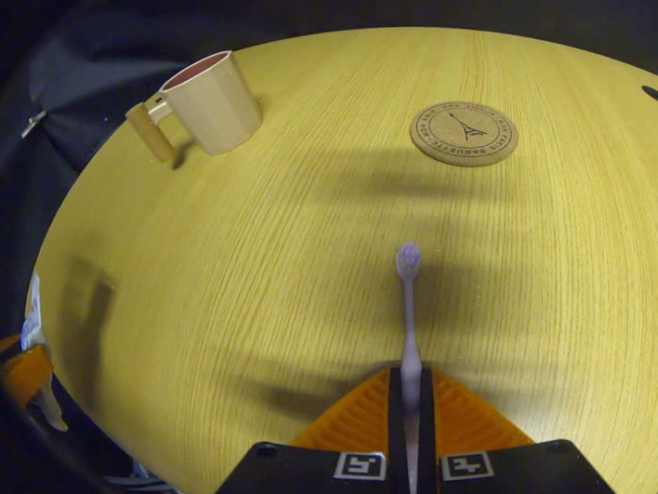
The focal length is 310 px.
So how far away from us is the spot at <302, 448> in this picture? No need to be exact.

3 in.

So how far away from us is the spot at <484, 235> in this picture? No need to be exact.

7 in.

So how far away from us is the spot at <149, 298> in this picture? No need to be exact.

9 in.

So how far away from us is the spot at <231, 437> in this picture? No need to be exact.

6 in.

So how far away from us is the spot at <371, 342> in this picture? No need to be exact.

7 in.

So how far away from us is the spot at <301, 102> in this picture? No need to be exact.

12 in.

